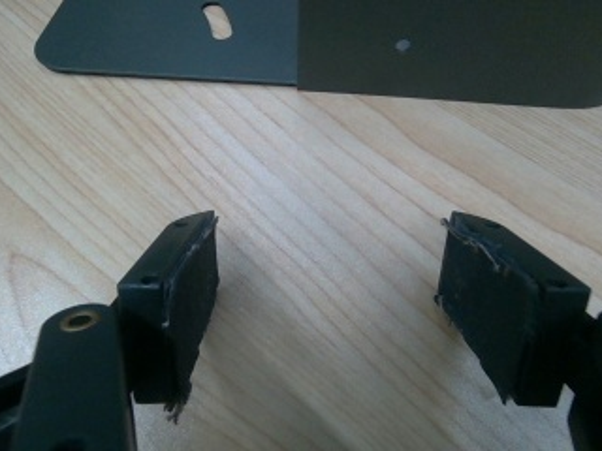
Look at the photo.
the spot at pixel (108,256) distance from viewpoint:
4.4 in.
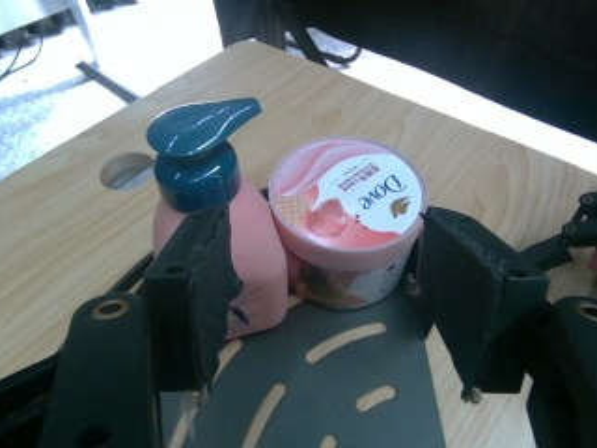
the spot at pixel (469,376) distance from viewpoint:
3.2 in.
